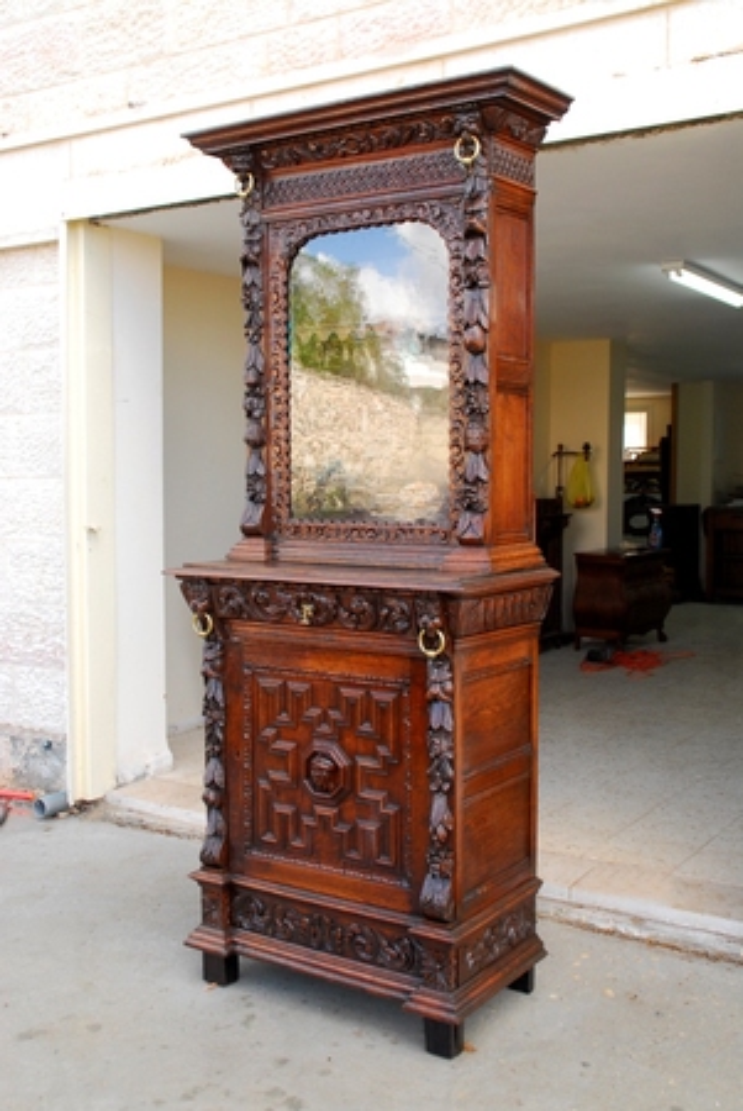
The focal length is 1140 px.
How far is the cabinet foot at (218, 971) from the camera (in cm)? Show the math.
Opposite edges: (202, 969), (239, 969)
Physical span ≈ 10.3 cm
Span in the image = 239 - 202 = 37 px
Distance = focal length · physical span / span in the image = 1140 · 10.3 / 37 = 317.4 cm
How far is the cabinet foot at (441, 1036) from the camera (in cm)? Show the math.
Opposite edges: (443, 1021), (444, 1058)
Physical span ≈ 9.3 cm
Span in the image = √((444 - 443)² + (1058 - 1021)²) = 37 px
Distance = focal length · physical span / span in the image = 1140 · 9.3 / 37 = 286.5 cm
